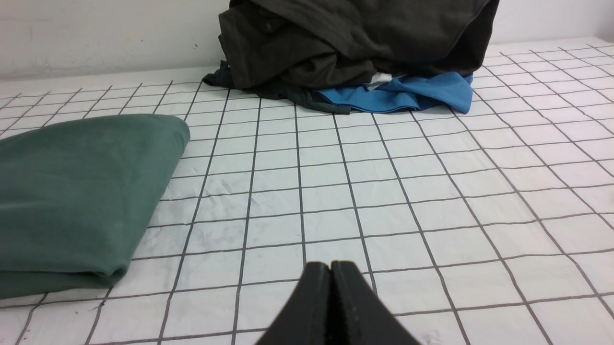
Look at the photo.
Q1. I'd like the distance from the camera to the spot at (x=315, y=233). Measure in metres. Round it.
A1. about 0.36 metres

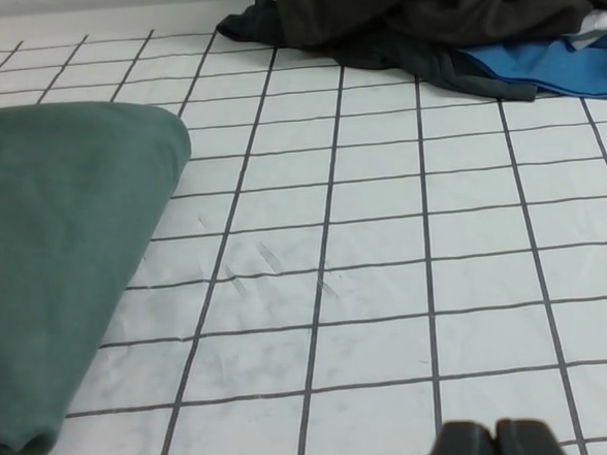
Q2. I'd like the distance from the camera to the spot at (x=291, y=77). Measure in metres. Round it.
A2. about 0.61 metres

